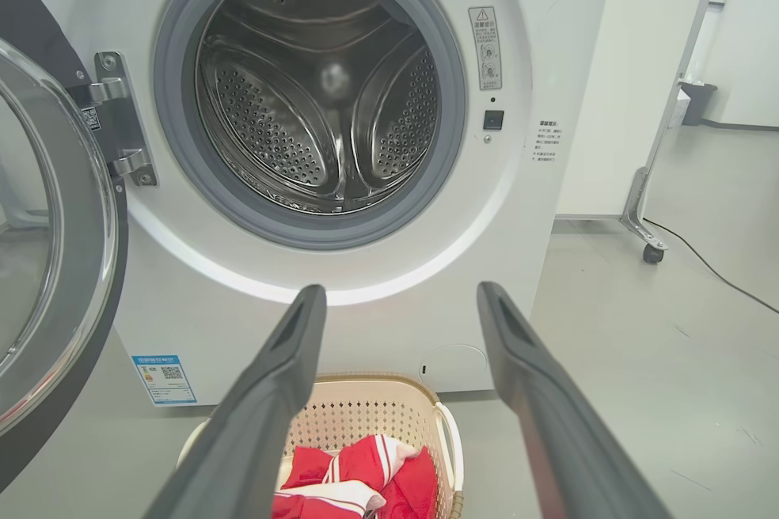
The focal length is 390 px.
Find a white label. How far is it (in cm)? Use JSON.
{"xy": [480, 13], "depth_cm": 36.1}
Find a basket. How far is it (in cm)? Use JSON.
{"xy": [360, 405], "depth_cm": 53.0}
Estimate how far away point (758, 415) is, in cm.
65.2
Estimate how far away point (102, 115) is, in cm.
36.1
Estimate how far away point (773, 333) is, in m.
0.831
